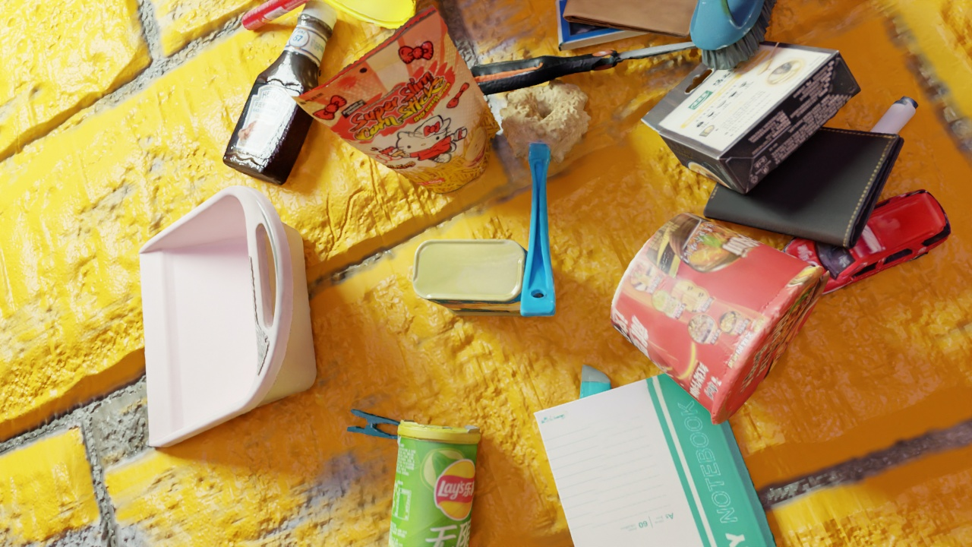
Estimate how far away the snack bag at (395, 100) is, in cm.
58.2
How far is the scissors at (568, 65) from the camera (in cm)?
63.3
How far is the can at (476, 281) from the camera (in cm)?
60.3
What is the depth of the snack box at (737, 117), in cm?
55.9
